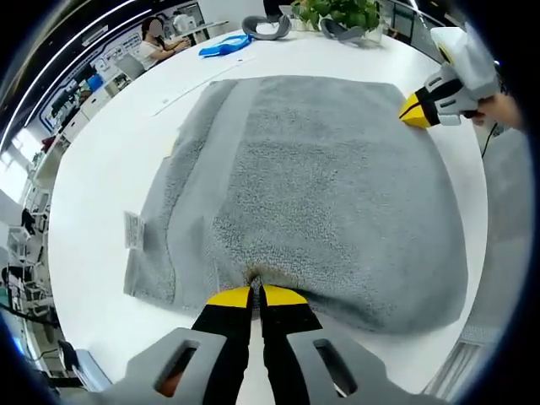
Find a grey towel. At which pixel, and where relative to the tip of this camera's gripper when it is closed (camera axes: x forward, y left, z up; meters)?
(312, 186), offset (0.011, -0.041, 0.065)

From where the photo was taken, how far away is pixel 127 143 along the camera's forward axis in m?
0.242

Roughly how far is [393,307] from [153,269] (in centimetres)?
19.3

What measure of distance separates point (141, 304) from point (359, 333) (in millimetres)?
190

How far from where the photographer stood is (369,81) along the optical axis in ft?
0.762

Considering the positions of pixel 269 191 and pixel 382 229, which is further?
pixel 269 191

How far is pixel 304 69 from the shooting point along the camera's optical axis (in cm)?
26.2

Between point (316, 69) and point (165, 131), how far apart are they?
294mm

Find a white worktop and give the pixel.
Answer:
(93, 194)

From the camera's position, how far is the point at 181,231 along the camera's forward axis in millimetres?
137

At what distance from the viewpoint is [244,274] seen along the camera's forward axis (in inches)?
4.39

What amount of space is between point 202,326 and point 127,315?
0.141m

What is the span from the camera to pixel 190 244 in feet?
0.430

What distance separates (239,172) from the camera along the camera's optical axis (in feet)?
0.500

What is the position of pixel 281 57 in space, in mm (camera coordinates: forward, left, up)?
(305, -43, 337)

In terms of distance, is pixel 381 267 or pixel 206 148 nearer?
pixel 381 267

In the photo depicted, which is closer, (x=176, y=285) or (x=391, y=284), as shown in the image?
(x=391, y=284)

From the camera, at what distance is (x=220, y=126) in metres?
0.185

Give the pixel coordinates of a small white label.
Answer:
[132,229]

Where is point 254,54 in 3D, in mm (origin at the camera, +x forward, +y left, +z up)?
(340, 21, 389)
